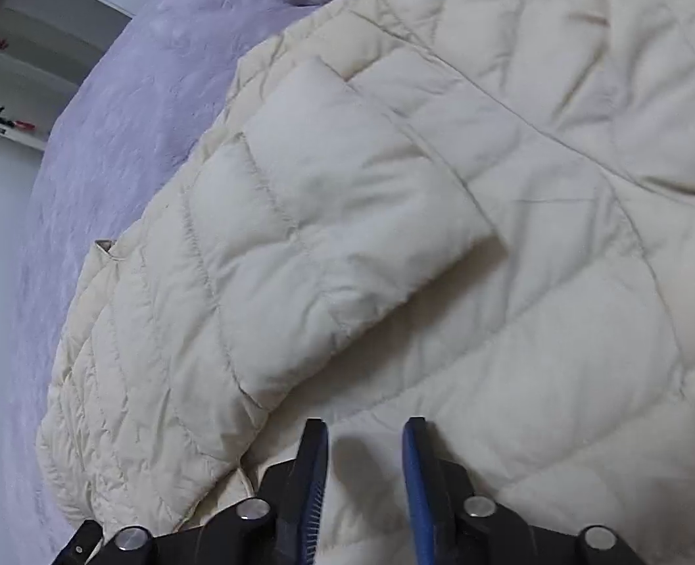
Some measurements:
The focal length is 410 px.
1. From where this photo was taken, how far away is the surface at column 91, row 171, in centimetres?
55.4
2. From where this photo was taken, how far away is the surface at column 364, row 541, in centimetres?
12.0
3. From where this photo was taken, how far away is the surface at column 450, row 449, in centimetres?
11.2
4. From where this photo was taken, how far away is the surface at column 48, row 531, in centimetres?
37.4
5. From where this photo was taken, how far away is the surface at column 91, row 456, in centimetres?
22.8
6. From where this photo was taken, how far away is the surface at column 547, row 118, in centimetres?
12.5
